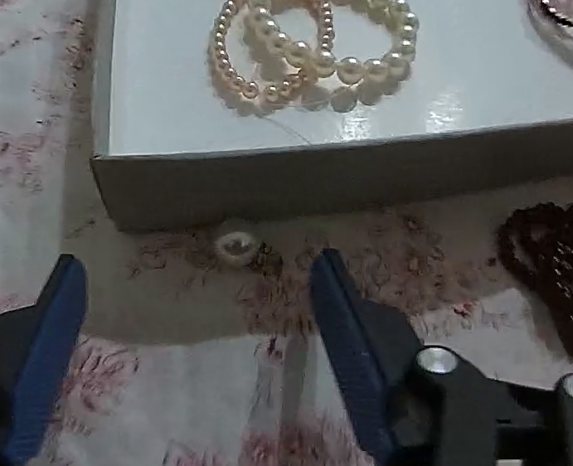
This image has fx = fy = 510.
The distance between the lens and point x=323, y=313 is 11.3 centimetres.
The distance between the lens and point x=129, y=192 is 12.5 centimetres.
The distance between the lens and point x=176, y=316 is 13.3 centimetres.
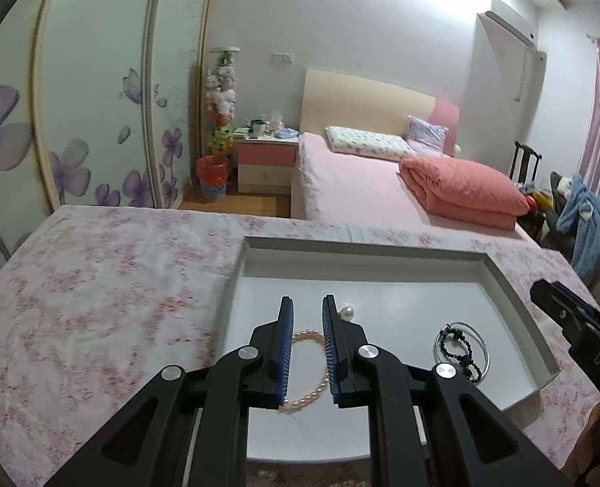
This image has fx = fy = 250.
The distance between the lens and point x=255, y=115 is 194.0 centimetres.
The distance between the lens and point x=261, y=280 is 25.9 centimetres.
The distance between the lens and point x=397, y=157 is 167.0 centimetres.
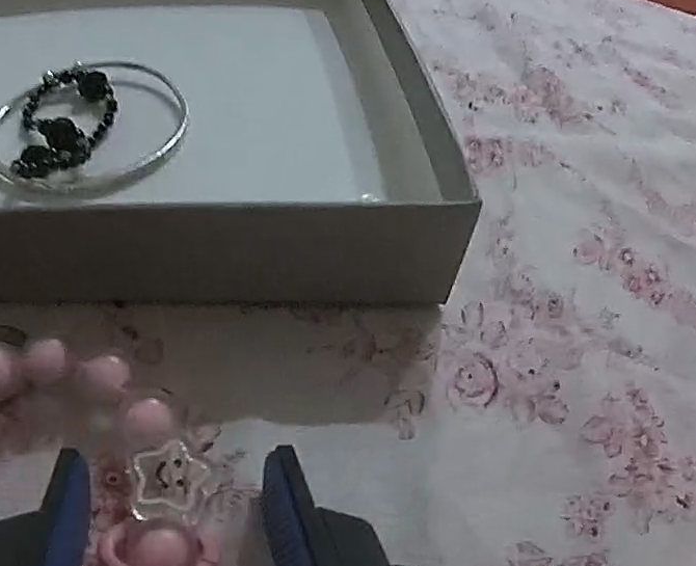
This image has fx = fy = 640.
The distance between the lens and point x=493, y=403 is 15.3 centimetres.
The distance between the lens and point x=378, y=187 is 19.8 centimetres.
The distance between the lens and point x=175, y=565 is 10.7 centimetres.
